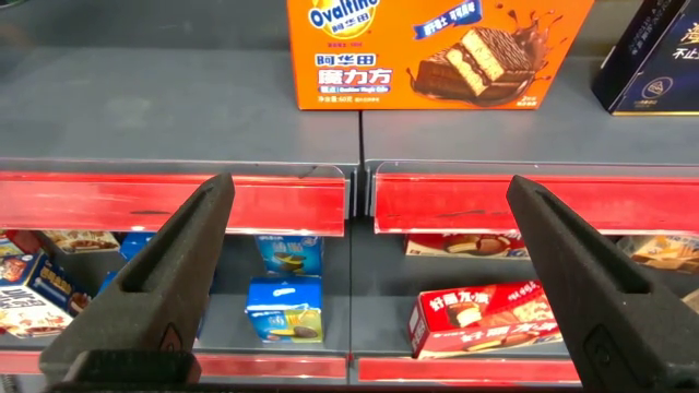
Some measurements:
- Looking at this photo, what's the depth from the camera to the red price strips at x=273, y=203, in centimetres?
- 24.1 centimetres
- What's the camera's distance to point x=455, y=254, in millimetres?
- 649 millimetres
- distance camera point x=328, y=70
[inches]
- 9.5 inches
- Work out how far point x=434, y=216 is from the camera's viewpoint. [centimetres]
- 24.6 centimetres
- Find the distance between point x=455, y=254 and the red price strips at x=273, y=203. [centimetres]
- 48.9 centimetres
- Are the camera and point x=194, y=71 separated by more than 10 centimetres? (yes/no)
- yes
